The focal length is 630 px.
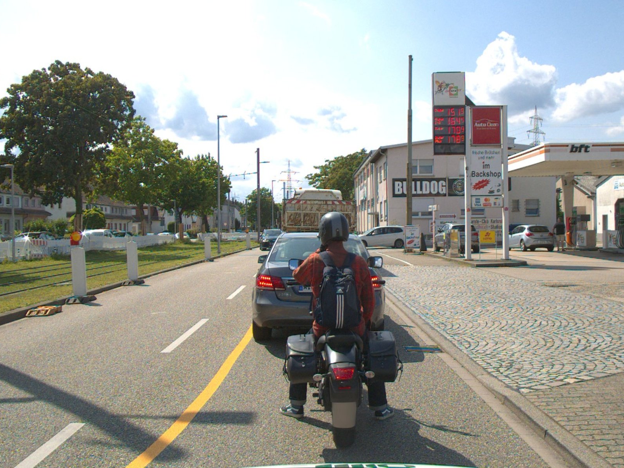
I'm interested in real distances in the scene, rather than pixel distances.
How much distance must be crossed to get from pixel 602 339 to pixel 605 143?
75.0ft

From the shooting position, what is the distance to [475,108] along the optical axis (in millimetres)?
25425

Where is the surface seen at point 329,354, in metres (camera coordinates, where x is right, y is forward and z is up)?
(0.13, 4.62, -0.84)

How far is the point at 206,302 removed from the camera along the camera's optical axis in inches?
529

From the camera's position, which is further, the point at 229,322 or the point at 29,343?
the point at 229,322

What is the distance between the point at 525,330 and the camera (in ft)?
29.9

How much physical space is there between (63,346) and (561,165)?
28.5 metres

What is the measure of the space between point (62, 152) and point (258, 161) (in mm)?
33187

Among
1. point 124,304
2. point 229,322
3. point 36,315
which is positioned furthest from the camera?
point 124,304

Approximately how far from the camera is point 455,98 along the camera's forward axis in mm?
25292

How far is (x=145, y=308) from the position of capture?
1278 centimetres

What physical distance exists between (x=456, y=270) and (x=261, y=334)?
46.1ft

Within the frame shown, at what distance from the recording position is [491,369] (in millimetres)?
6722

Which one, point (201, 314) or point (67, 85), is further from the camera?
point (67, 85)

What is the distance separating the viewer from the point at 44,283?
795 inches

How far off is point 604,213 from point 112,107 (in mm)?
37666

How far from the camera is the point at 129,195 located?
182 ft

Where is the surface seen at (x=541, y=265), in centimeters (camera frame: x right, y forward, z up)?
(860, 2330, -111)

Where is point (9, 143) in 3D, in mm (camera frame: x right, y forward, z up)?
(-19414, 41016, 5535)

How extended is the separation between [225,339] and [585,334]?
16.3ft

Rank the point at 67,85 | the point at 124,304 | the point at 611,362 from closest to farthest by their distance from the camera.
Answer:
the point at 611,362 → the point at 124,304 → the point at 67,85

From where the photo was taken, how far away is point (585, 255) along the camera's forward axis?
29158mm

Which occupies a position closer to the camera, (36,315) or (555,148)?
(36,315)
